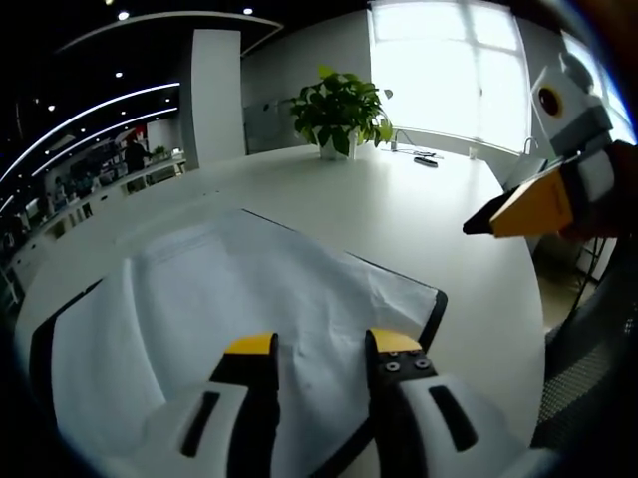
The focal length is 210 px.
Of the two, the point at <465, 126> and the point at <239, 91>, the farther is the point at <239, 91>.
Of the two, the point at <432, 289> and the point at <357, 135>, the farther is the point at <357, 135>.
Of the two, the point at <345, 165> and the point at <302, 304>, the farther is the point at <345, 165>.
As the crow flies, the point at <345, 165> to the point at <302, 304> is 56.1 centimetres.
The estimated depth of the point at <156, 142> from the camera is 431.4 centimetres.
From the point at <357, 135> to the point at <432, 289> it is 67.7 centimetres.
